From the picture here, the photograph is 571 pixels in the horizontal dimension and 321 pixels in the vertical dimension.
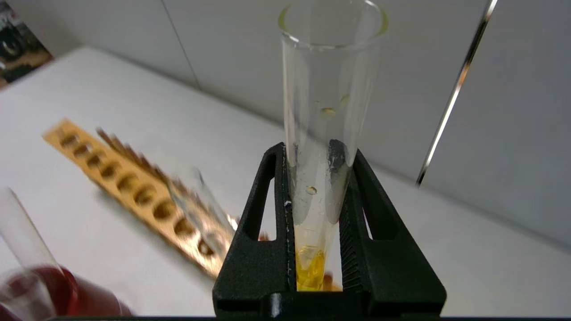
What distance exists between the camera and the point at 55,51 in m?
0.953

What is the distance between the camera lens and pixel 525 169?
0.829ft

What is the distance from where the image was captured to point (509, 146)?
247mm

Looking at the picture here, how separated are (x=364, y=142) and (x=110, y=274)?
328mm

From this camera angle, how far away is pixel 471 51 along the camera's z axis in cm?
21.3

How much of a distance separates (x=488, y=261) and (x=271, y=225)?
0.737ft

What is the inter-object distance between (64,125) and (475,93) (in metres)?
0.444

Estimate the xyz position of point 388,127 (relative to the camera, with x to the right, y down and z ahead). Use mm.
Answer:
(109, -40, 315)

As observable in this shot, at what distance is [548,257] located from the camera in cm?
28.3

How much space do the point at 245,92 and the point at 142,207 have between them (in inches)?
9.50

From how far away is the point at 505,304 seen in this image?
0.262 metres

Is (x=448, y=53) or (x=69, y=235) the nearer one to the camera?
(x=448, y=53)

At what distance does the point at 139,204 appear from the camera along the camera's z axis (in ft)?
0.893

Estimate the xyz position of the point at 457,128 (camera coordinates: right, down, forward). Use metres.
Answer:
(0.156, -0.033, 0.266)

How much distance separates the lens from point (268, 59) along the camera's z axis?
357 mm

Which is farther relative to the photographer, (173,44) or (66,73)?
(66,73)

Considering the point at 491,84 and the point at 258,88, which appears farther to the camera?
the point at 258,88
